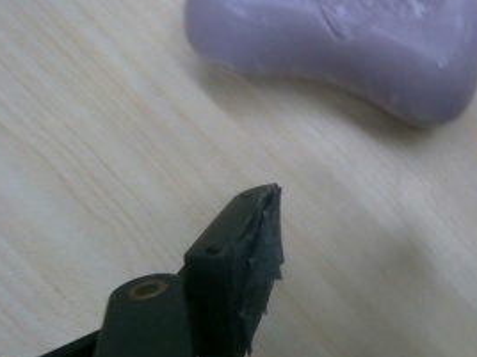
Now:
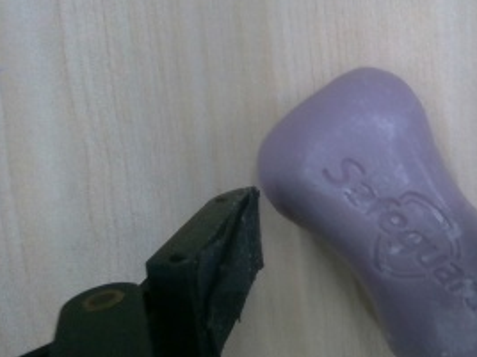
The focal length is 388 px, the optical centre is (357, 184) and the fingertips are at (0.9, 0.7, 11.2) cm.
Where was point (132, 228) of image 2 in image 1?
[149, 214]
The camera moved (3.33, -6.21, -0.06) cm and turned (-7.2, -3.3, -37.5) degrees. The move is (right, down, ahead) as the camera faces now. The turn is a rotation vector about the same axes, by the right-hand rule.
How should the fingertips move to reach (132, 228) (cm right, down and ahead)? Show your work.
In image 1: (149, 214)
Lens distortion: small
Without the rotation = (149, 214) rotated by (7.2, 3.3, 37.5) degrees = (211, 44)
Parallax in y = 44 - 228 = -184 px
Pixels from centre = 44 - 184 = -140 px
Depth = (focal length * move down - pixels from centre * move ahead) / parallax = (388 * (-6.21) - (-140) * (-0.06)) / (-184) = (-2409.48 - 8.4) / (-184) = -2417.88 / (-184) = 13.1 cm
Right of the camera = (x - centre x) * depth / focal length = (132 - 357) * 13.1 / 388 = -7.6 cm
Down from the camera = (y - centre y) * depth / focal length = (228 - 184) * 13.1 / 388 = 1.5 cm
Offset = (right, down, depth) - fingertips = (-7.6, 1.5, 13.1) - (0.9, 0.7, 11.2) = (-8.5, 0.8, 1.9) cm
Between the fingers? no
